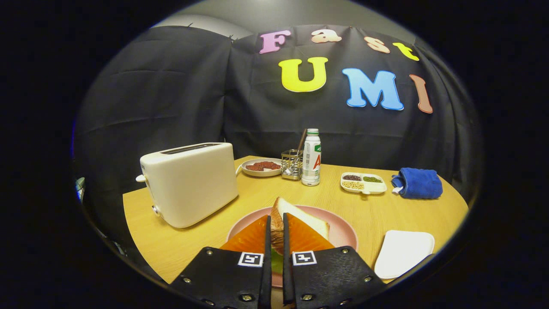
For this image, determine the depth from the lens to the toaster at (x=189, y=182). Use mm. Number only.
225

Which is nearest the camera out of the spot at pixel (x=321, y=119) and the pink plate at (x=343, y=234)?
pink plate at (x=343, y=234)

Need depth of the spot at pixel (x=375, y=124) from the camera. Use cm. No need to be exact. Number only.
62

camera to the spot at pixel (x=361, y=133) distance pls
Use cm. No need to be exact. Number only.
66

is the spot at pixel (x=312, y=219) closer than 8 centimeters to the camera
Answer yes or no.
No

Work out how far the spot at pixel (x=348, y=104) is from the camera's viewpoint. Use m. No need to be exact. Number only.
0.65

